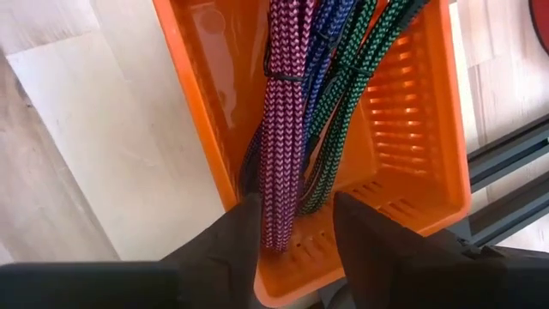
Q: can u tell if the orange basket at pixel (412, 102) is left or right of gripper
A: right
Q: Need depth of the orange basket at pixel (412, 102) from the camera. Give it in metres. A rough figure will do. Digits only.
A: 0.15
